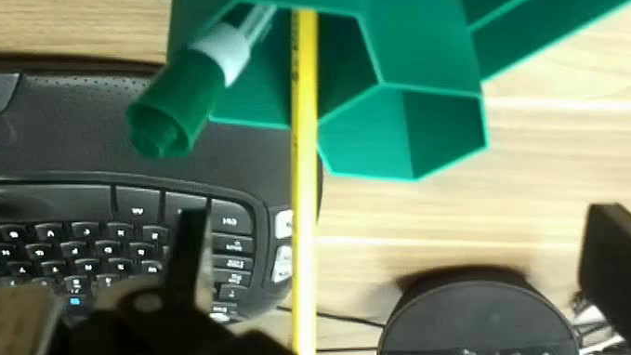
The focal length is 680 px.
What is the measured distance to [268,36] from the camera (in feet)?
0.689

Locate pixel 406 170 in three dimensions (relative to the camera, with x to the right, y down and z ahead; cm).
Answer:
(3.2, -0.3, 24.6)

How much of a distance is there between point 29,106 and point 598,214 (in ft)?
0.776

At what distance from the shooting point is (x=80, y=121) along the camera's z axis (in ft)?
0.993

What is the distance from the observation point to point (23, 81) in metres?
0.285

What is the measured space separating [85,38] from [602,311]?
0.233 m

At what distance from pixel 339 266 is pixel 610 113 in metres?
0.239

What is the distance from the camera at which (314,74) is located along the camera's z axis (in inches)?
7.81

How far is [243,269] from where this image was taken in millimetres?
407

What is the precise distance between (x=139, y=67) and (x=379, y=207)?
0.198m

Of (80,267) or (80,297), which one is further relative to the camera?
(80,297)

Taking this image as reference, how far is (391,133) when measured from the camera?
0.801ft

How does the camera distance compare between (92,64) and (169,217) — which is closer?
(92,64)

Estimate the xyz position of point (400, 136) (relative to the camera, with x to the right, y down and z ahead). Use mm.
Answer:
(30, -15, 245)

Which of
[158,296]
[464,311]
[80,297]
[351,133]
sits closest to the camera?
[158,296]

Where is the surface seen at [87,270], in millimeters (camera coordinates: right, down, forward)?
(-133, 55, 393)

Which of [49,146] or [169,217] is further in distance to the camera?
[169,217]

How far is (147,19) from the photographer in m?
0.286

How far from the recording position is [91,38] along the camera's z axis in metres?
0.293

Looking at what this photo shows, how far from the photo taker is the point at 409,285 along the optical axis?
558 mm

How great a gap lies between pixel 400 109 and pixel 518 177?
189 millimetres

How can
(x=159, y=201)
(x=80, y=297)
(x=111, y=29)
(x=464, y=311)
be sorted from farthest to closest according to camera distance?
(x=464, y=311), (x=80, y=297), (x=159, y=201), (x=111, y=29)

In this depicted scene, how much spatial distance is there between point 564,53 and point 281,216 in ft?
0.528
